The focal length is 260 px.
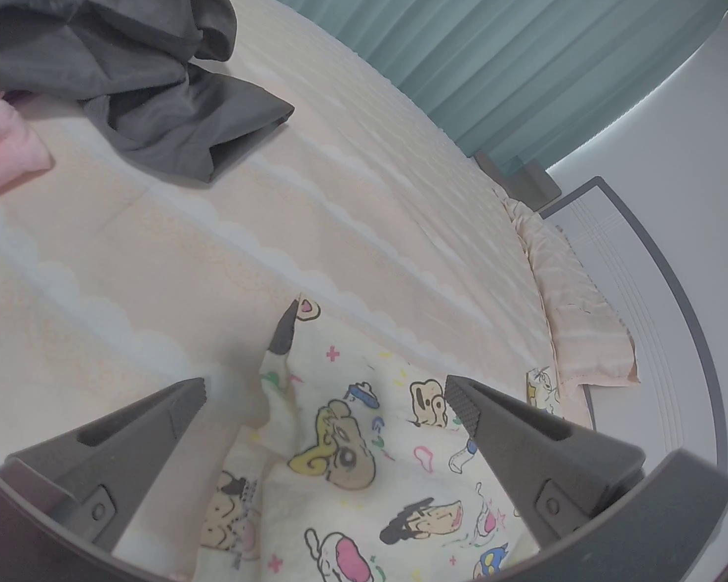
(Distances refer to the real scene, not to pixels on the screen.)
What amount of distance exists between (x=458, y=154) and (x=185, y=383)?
0.96 m

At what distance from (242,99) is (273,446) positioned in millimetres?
213

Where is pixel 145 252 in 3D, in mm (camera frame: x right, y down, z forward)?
(-102, -15, 93)

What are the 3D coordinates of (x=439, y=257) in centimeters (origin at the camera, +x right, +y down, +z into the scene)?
(8.6, -3.6, 28.8)

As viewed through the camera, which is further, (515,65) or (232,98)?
(515,65)

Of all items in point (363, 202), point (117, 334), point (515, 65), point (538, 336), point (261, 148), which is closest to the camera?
point (117, 334)

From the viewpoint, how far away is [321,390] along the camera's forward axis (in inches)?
5.09

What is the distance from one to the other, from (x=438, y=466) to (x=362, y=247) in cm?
17.1

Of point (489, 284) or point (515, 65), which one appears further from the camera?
point (515, 65)

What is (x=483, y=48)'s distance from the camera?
79.4cm

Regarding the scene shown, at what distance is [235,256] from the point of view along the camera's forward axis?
0.13 m

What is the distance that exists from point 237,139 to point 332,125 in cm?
16.2

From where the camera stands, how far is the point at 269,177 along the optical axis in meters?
0.17

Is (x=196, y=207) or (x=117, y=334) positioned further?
(x=196, y=207)

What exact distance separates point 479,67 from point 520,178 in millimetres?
636

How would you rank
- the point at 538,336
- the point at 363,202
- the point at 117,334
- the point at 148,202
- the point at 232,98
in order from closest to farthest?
1. the point at 117,334
2. the point at 148,202
3. the point at 232,98
4. the point at 363,202
5. the point at 538,336

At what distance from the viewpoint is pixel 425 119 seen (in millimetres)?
742

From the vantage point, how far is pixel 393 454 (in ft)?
0.47

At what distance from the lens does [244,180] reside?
149 millimetres

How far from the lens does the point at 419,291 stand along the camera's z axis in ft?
0.77

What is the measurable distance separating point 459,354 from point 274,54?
465 mm

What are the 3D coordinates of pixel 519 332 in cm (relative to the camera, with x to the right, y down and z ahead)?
(25.3, 7.2, 39.2)

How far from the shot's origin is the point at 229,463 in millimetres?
88
